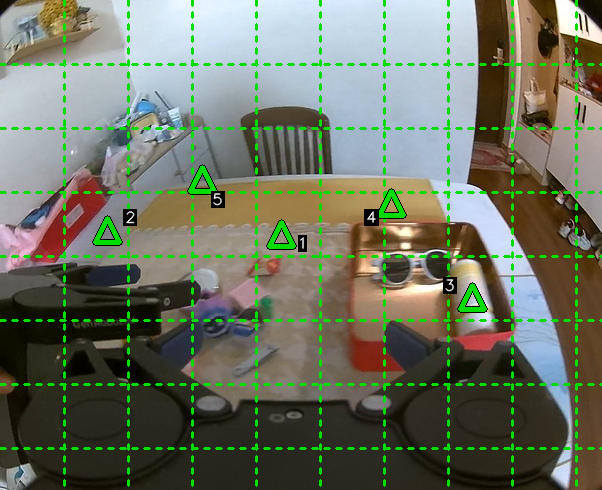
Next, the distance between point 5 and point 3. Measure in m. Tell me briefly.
Estimated: 1.232 m.
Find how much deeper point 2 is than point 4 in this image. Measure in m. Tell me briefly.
Close to 0.119 m.
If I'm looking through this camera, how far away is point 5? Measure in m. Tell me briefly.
About 1.235 m.
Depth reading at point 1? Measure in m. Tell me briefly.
Somewhere near 0.472 m.
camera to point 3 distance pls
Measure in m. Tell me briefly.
It's roughly 0.261 m from the lens.
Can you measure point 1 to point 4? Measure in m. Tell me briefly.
Just about 0.210 m.
